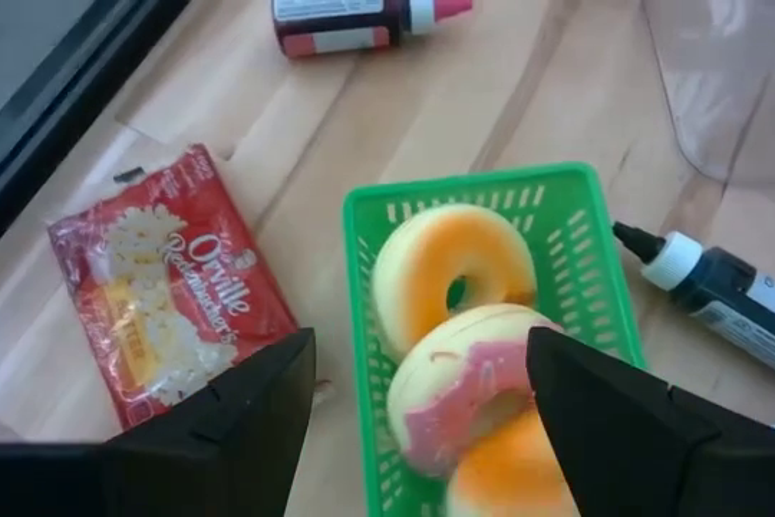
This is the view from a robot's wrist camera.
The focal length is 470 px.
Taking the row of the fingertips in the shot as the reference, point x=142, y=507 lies below it.
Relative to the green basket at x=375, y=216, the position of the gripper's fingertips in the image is lower.
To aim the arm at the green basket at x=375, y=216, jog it 0.5 inches to the left and 0.2 inches up.
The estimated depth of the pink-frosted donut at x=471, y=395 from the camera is 6.4 inches.
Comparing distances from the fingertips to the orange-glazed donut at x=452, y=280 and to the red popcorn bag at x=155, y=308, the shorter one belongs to the orange-glazed donut.
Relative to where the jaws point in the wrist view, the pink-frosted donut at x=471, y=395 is 1.7 inches down.
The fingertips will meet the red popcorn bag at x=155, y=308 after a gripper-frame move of 5.0 inches to the left, 1.9 inches down and 4.7 inches forward.
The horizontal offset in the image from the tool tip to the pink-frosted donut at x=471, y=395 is 0.8 inches to the right.
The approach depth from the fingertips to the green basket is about 4.1 inches.
